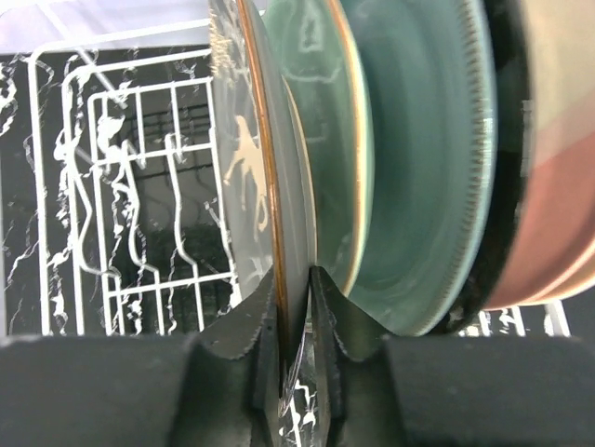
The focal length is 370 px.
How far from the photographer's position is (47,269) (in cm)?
31.1

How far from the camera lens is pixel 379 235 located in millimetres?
178

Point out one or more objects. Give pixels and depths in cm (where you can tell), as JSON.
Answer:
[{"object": "peach plate", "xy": [558, 206], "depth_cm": 16.1}, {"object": "grey deer plate", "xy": [244, 158]}, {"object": "mint-green plate", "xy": [418, 168], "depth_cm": 14.7}]

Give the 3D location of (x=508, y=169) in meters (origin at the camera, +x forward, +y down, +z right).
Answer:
(0.108, -0.017, 0.062)

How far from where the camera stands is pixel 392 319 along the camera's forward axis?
173mm

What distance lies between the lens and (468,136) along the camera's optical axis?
11.4cm

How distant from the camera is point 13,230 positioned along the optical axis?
316 mm

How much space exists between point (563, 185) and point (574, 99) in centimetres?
3.6

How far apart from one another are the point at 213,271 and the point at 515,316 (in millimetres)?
261

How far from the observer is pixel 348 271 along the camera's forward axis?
5.92 inches

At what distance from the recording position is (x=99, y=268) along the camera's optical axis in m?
0.311

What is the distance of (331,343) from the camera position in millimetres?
74

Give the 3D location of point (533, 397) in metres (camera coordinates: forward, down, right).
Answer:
(0.031, 0.014, 0.020)

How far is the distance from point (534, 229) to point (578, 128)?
48 millimetres

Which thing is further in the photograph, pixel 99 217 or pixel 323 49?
pixel 99 217

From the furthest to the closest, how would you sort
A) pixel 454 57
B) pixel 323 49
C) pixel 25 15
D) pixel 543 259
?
pixel 25 15 > pixel 543 259 > pixel 323 49 > pixel 454 57

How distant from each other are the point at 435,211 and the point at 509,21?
6.4 cm

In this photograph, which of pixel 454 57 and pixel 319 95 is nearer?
pixel 454 57
